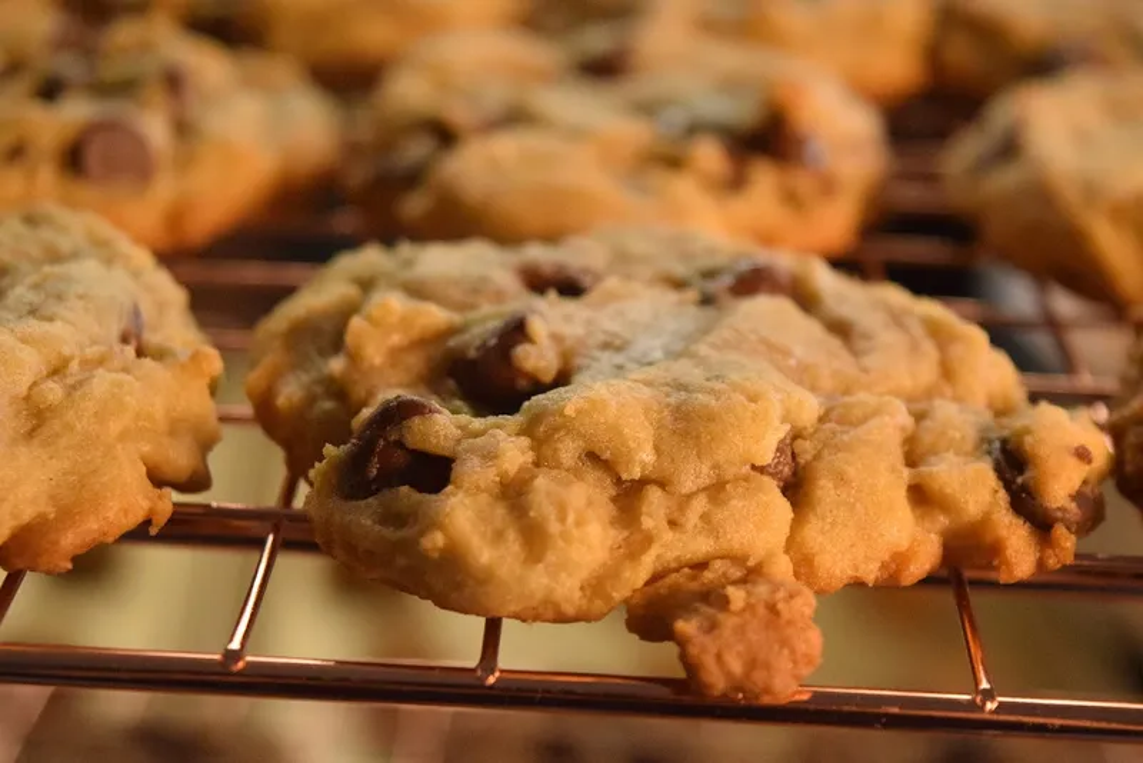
please estimate depth for the melted chocolate chip seen at (1035, 506) Answer: approx. 15.0 centimeters
How broad is the melted chocolate chip seen at (1035, 506)? Answer: approx. 1.0 centimeters
What does the chocolate chip seen at (392, 455) measure lengthwise? Answer: approx. 1.1 centimeters
real length of the baked cookie seen at (662, 437)? Answer: approx. 7.2 centimeters
